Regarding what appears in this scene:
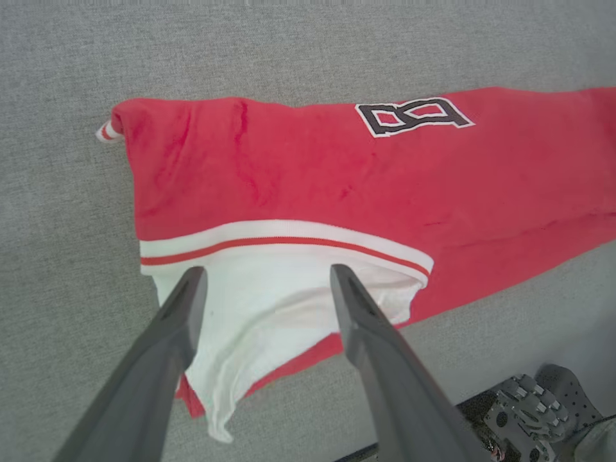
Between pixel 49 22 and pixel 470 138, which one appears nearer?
pixel 49 22

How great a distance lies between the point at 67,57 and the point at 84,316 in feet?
0.445

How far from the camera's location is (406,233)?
0.195m

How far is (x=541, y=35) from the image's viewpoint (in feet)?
0.877

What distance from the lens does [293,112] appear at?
17.0 cm

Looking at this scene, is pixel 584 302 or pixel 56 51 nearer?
pixel 56 51

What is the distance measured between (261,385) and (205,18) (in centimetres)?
21.7

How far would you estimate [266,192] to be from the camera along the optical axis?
15.9 cm

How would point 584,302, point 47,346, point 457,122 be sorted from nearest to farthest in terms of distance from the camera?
point 47,346, point 457,122, point 584,302

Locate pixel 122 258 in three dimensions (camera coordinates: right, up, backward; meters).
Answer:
(-0.097, -0.015, -0.154)

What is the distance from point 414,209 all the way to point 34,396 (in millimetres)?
229

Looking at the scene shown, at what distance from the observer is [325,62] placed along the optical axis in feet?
0.638

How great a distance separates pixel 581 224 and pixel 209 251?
0.302m

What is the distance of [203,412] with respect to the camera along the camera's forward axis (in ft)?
0.559

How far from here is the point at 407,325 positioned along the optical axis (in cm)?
22.2

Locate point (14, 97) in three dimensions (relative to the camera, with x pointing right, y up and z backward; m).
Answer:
(-0.148, 0.067, -0.137)

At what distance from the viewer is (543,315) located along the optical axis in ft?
0.911

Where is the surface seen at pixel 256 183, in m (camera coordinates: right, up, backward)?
(-0.026, 0.024, -0.156)

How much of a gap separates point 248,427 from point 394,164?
0.180 m

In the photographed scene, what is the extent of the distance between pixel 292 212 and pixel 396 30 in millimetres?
153

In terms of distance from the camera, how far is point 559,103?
10.29 inches

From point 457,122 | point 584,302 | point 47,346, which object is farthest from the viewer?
point 584,302
